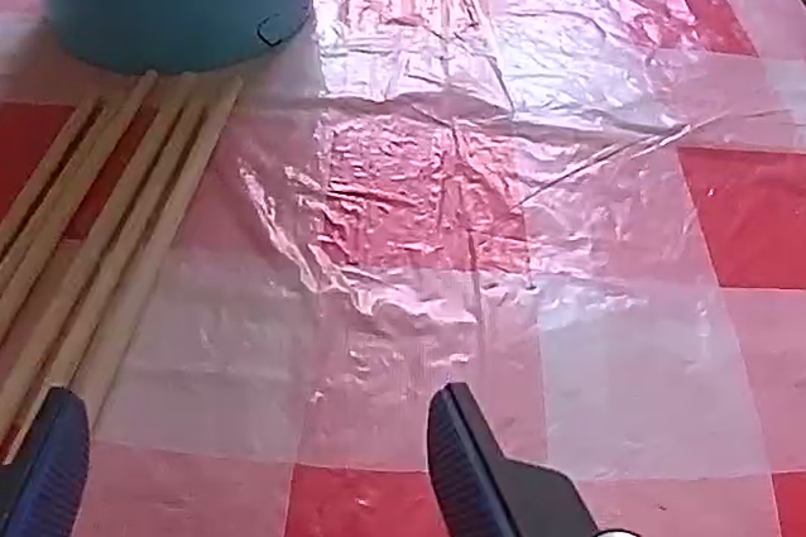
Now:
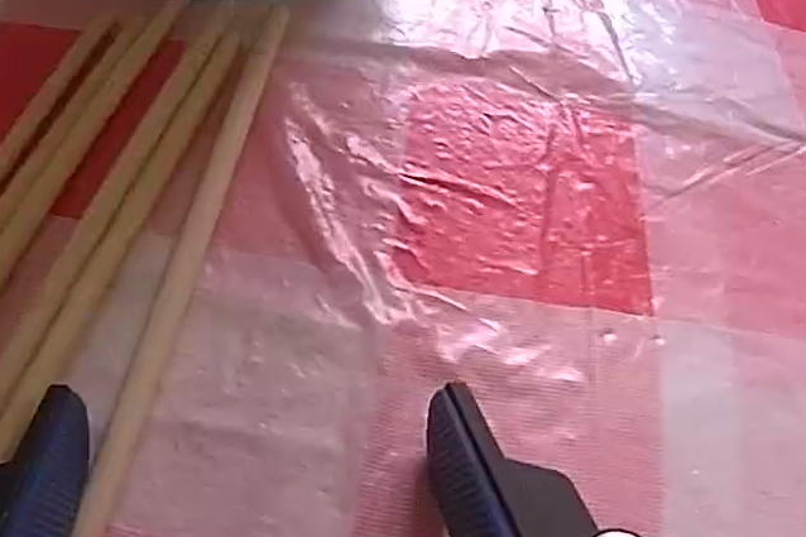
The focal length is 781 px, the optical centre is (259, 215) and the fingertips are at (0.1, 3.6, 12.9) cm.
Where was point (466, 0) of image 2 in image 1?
[377, 58]
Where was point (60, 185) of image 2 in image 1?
[66, 219]
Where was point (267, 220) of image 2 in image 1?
[226, 230]
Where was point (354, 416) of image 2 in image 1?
[298, 356]
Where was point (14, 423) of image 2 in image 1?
[28, 417]
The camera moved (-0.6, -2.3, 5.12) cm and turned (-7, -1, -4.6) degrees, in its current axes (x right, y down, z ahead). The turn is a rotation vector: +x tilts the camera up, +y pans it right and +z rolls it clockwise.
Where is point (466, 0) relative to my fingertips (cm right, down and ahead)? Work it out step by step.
Match in image 1: (377, 58)
Lens distortion: too large to triangulate
Depth ≈ 19.9 cm
Right of the camera ≈ 5.6 cm
Down from the camera ≈ -5.8 cm
From the fingertips = (right, down, depth) − fingertips = (5.6, -5.8, 19.9) − (0.1, 3.6, 12.9) = (5.5, -9.4, 7.0) cm
Between the fingers? no
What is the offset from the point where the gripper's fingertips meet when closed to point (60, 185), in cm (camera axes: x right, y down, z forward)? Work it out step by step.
Match in image 1: (66, 219)
Lens distortion: small
Without the rotation = (66, 219) rotated by (7, 1, 4.6) degrees = (83, 108)
Shift in y = 108 − 185 = -77 px
Pixels from centre = 108 − 215 = -107 px
Depth = (focal length × move down − pixels from centre × move ahead) / shift = (781 × (-2.3) − (-107) × 5.12) / (-77) = (-1796.3 − (-547.84)) / (-77) = -1248.46 / (-77) = 16.2 cm
Right of the camera = (x − centre x) × depth / focal length = (60 − 259) × 16.2 / 781 = -4.1 cm
Down from the camera = (y − centre y) × depth / focal length = (185 − 215) × 16.2 / 781 = -0.6 cm
From the fingertips = (right, down, depth) − fingertips = (-4.1, -0.6, 16.2) − (0.1, 3.6, 12.9) = (-4.2, -4.2, 3.3) cm
Between the fingers? no
